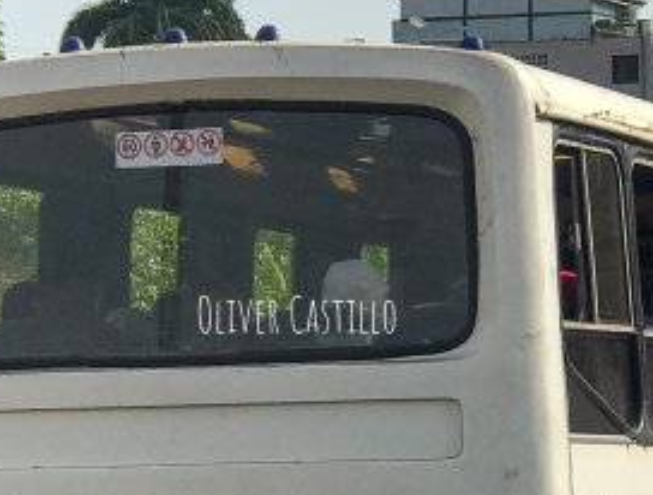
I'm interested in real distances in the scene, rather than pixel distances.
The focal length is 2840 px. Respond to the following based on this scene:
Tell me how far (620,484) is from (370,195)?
1179mm

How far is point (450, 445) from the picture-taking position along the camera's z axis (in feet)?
26.8

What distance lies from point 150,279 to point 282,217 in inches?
18.1

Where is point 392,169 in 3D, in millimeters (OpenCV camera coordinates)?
(198, -234, 8530)

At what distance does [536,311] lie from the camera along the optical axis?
8246 mm

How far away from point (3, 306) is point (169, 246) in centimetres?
59

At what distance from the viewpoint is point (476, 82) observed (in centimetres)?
837

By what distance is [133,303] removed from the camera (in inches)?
344

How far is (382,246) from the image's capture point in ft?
27.9

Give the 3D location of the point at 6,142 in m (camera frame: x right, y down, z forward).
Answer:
(-1.01, -0.33, 9.01)

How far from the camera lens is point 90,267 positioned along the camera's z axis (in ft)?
28.9

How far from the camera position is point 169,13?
80.2 meters

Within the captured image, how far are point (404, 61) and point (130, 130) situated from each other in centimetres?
93

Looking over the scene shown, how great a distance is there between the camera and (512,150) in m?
8.32

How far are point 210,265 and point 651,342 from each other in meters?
1.54

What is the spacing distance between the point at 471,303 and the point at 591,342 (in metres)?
0.56

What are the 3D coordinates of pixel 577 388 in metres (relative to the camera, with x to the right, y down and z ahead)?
(0.75, 0.42, 8.50)

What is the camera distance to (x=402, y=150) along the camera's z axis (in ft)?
27.9
